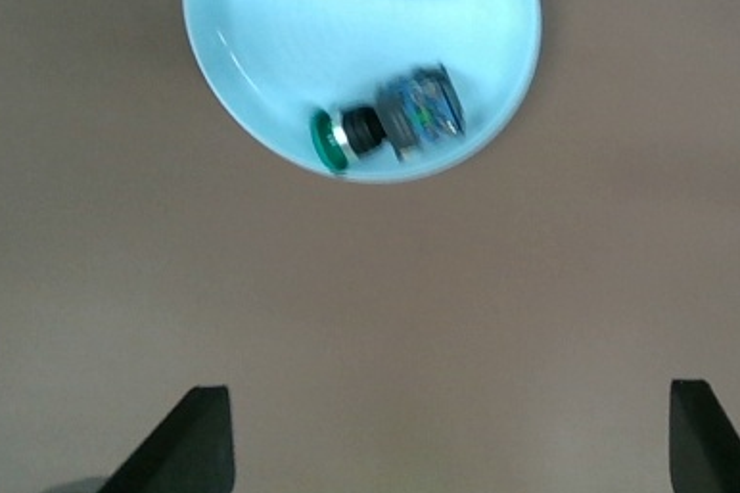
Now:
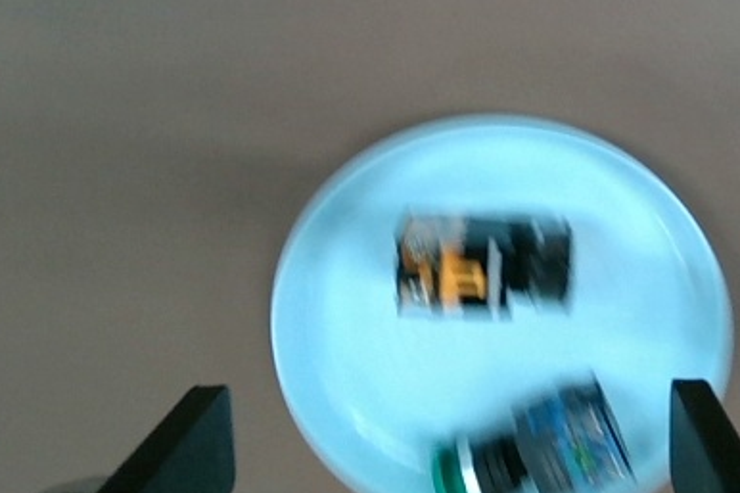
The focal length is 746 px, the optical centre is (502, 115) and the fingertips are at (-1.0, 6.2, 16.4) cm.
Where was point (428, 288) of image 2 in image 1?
out of view
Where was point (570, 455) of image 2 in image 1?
[417, 120]
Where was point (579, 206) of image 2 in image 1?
out of view
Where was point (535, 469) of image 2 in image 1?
[390, 129]
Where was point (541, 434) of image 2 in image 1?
[395, 103]
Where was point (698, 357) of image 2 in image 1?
[517, 52]
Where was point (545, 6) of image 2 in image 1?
out of view
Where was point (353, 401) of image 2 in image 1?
[251, 72]
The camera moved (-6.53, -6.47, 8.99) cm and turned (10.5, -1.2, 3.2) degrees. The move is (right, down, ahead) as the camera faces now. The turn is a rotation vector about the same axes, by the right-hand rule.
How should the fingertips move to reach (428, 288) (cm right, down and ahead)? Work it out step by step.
Same point in image 1: out of view, so can't triangulate
Estimated depth ≈ 27.5 cm
Right of the camera = (x - centre x) × depth / focal length = (428 - 502) × 27.5 / 746 = -2.7 cm
Down from the camera = (y - centre y) × depth / focal length = (288 - 115) × 27.5 / 746 = 6.4 cm
Offset = (right, down, depth) - fingertips = (-2.7, 6.4, 27.5) - (-1.0, 6.2, 16.4) = (-1.7, 0.2, 11.1) cm
Would closing now pinch that exact spot? no
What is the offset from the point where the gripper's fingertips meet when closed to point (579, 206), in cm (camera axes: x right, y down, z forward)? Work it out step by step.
Same point in image 1: out of view, so can't triangulate
Estimated depth ≈ 30.2 cm
Right of the camera = (x - centre x) × depth / focal length = (579 - 502) × 30.2 / 746 = 3.1 cm
Down from the camera = (y - centre y) × depth / focal length = (206 - 115) × 30.2 / 746 = 3.7 cm
Offset = (right, down, depth) - fingertips = (3.1, 3.7, 30.2) - (-1.0, 6.2, 16.4) = (4.1, -2.5, 13.8) cm
Would closing now pinch that exact spot? no
